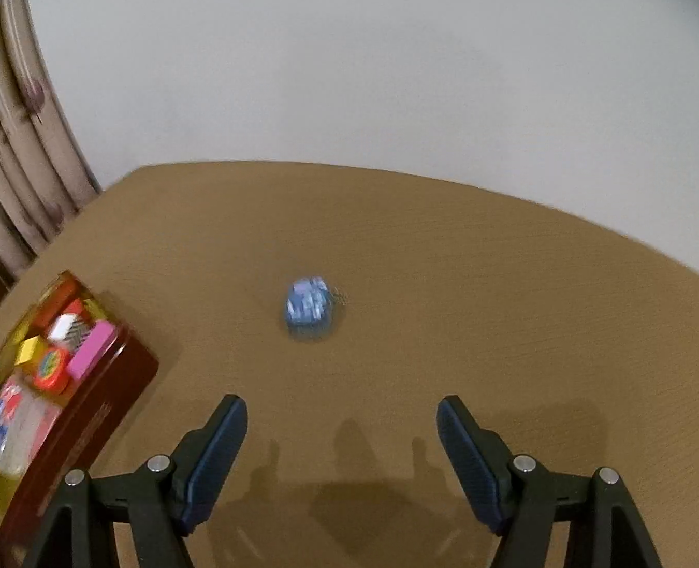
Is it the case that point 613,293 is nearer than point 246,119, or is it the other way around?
point 613,293

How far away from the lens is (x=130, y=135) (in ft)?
1.683

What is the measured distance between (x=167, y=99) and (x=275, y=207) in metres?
0.326

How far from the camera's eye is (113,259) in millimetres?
377

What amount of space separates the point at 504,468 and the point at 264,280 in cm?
29.4

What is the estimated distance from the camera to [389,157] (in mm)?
411

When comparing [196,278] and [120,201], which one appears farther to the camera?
[120,201]

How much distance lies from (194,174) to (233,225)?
0.648 ft

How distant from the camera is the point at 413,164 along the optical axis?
0.406 m

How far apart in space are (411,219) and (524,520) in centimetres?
34.4

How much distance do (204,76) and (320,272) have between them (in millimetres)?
376

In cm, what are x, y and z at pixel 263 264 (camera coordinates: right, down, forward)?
(-9.4, -2.2, 33.9)

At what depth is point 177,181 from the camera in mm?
484

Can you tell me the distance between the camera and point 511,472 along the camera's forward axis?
0.067 meters

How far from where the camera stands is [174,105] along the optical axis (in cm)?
43.7

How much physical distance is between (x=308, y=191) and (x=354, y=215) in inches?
3.31

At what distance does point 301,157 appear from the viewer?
0.461 metres

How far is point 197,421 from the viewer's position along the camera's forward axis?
8.96 inches

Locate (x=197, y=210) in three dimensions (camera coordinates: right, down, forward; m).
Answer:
(-0.221, -0.110, 0.418)

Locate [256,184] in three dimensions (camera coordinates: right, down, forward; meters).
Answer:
(-0.137, -0.150, 0.442)
